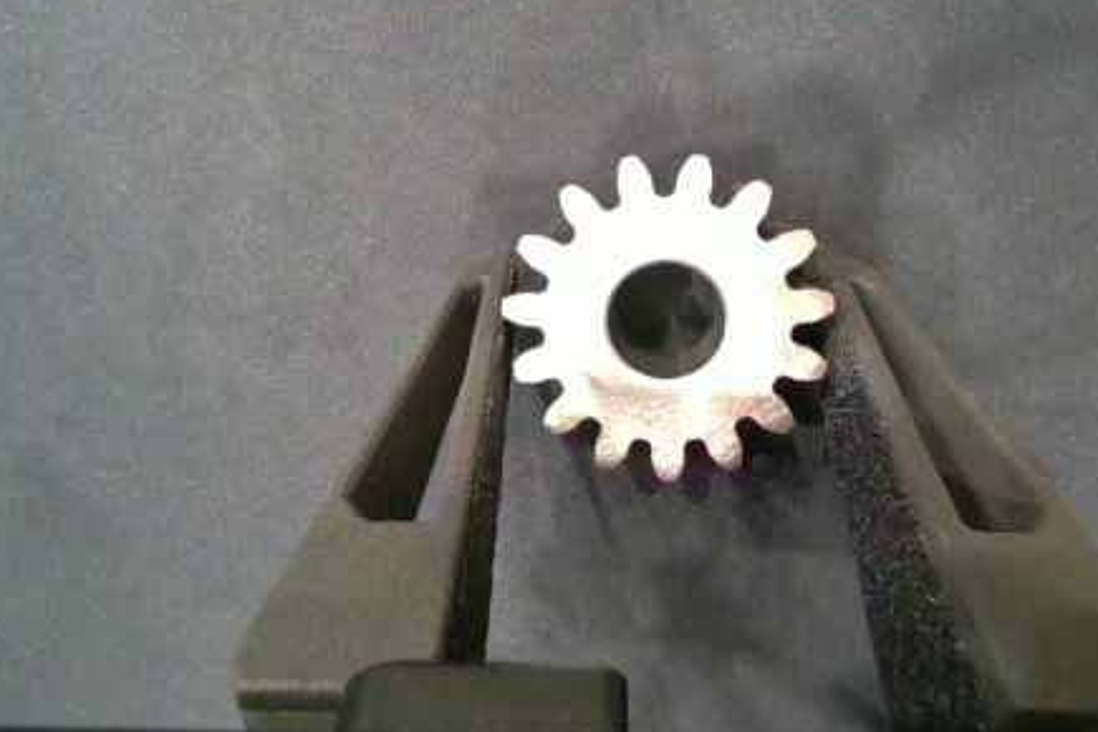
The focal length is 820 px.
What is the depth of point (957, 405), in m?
0.091
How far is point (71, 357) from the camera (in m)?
0.137
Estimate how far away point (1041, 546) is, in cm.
7.5
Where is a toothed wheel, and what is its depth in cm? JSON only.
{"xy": [667, 314], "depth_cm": 12.2}
